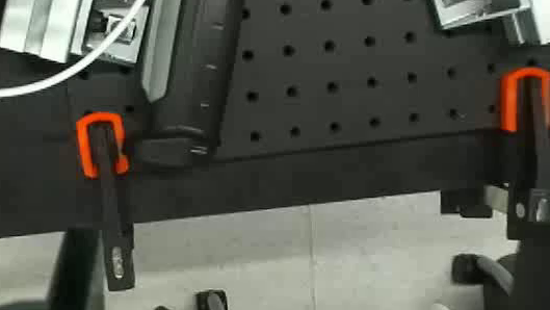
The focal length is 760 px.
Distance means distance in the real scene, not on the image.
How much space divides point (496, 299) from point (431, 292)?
10.9 centimetres

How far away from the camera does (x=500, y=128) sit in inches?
20.01

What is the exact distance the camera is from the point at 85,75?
0.460 metres

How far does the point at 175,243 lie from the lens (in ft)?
4.205

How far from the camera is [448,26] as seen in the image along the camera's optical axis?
46.7 cm

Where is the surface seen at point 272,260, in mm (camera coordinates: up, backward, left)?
(-183, -1325, 5)

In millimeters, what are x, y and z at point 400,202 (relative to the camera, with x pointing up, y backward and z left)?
(-82, -1350, -213)

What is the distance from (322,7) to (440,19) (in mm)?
69

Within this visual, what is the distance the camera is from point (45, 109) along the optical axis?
1.489 feet

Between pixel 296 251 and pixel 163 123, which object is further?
pixel 296 251

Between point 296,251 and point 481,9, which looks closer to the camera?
point 481,9

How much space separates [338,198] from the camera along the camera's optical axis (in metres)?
0.509

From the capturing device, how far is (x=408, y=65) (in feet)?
1.593

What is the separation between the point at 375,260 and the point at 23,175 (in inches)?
38.56

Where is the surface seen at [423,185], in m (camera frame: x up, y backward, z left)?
(-0.020, -0.517, -0.096)

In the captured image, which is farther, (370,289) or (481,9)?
(370,289)

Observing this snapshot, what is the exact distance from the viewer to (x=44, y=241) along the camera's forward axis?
1.228 meters

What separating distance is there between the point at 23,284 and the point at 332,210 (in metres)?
0.539

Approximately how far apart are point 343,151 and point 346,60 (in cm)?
5.7

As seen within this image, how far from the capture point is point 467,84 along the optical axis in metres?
0.494
